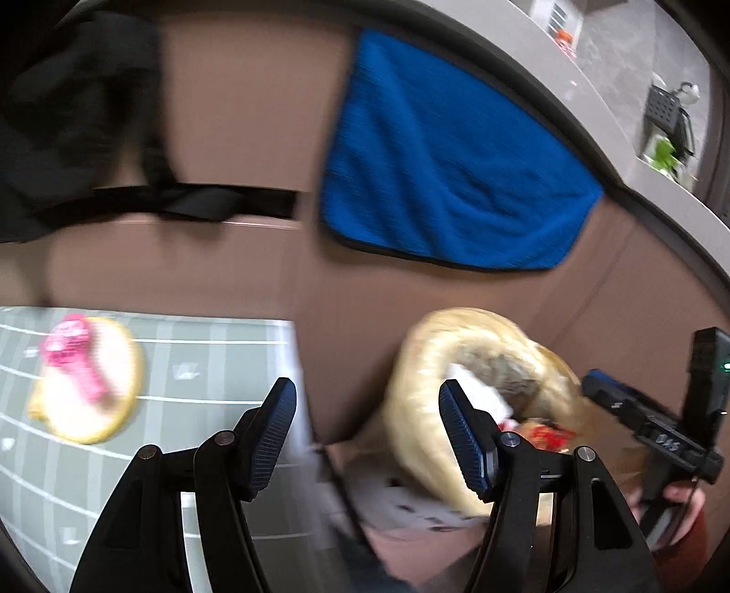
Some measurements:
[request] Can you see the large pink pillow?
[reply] no
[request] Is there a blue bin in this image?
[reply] no
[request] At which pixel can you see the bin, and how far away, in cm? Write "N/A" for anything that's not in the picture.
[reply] [438, 347], 29.3 cm
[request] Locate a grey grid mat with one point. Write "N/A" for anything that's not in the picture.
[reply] [205, 365]
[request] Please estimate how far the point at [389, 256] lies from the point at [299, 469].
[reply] About 19.2 cm, straight-line.
